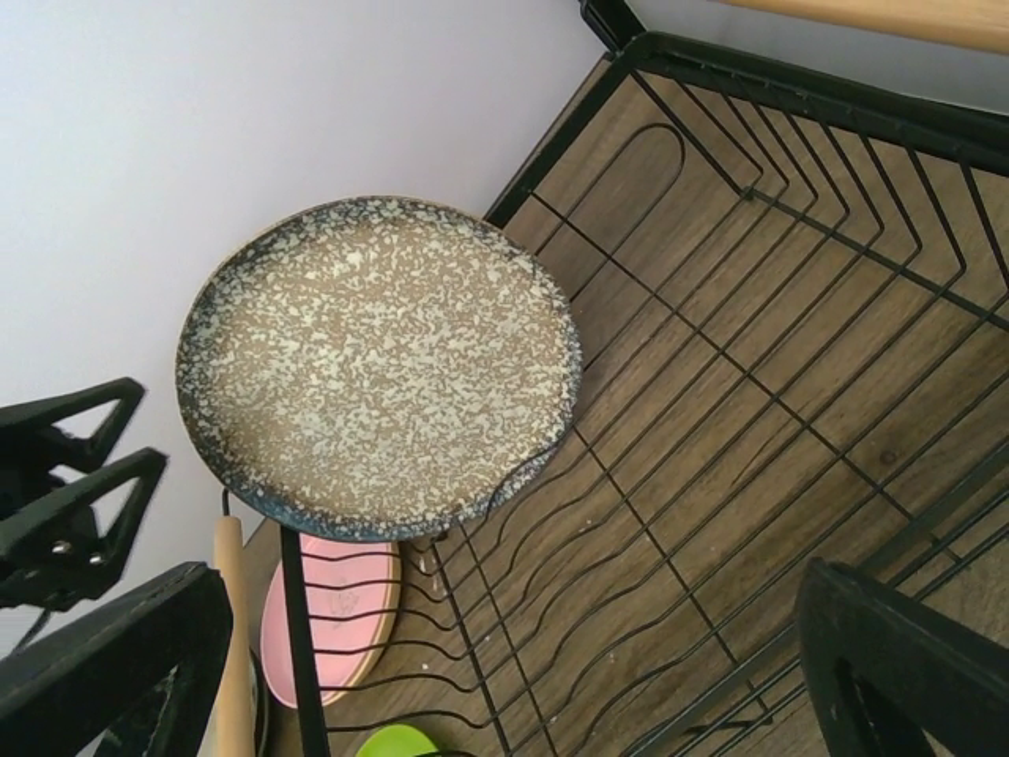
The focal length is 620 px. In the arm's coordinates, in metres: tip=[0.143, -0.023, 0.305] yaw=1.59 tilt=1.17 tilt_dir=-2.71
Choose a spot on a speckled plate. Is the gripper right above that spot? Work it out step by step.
Speckled plate: pixel (380, 358)
Spot straight below the gripper: (965, 710)
Gap right in the image ≈ -0.240 m
Gap up in the image ≈ 0.218 m
Image right, in the arm's axes = (cos(yaw), sin(yaw)) = (cos(1.59), sin(1.59)) = (-0.019, 1.000)
Image up, in the arm's axes = (-sin(yaw), cos(yaw)) = (-1.000, -0.019)
Move = gap right × image right + gap up × image up = -0.240 × (-0.019, 1.000) + 0.218 × (-1.000, -0.019) = (-0.213, -0.244) m
Target = tip + move = (0.143, -0.023) + (-0.213, -0.244) = (-0.070, -0.267) m
Distance to move = √((-0.213)² + (-0.244)²) = 0.324 m
Lined up (within 0.02 m)? 0.324 ≥ 0.02, so no
